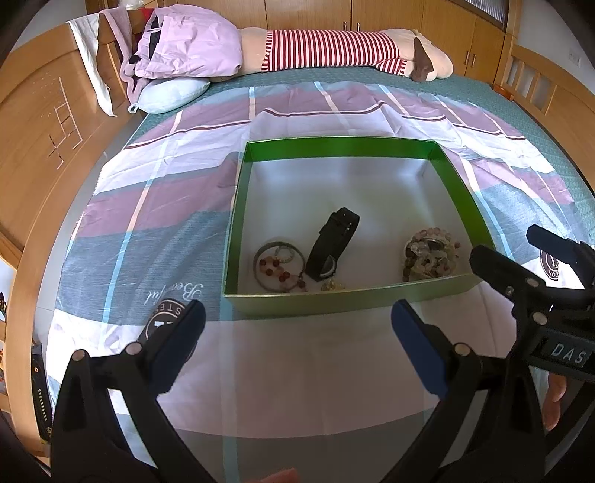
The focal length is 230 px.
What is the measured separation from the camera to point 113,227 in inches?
12.14

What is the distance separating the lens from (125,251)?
0.280 metres

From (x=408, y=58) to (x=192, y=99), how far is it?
79.6 cm

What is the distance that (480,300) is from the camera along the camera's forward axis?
0.708 feet

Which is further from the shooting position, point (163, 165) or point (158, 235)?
point (163, 165)

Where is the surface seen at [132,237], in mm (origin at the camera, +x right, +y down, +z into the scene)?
(-261, 2, 293)

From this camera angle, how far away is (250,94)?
0.525m

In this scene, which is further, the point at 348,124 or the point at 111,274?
the point at 348,124

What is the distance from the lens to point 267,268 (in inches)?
10.02

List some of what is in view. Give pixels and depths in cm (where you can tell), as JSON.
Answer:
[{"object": "pillow", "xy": [171, 96], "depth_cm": 49.6}, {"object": "pink jacket", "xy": [186, 44]}, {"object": "green box", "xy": [342, 148], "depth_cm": 28.7}, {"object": "wooden headboard", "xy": [41, 148]}, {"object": "black watch", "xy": [333, 241], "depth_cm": 21.2}, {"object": "striped plush toy", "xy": [334, 50], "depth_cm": 62.4}]

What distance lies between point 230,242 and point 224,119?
0.400 metres

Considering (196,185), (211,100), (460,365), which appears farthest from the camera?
(211,100)

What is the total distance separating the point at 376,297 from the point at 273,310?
0.095 meters

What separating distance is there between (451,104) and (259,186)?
0.680 m

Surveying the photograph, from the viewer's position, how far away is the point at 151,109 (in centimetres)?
50.9

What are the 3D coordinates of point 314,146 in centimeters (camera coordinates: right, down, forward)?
(2.2, -11.9, 28.5)

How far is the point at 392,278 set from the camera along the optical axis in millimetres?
244

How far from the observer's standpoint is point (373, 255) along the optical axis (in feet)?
0.858
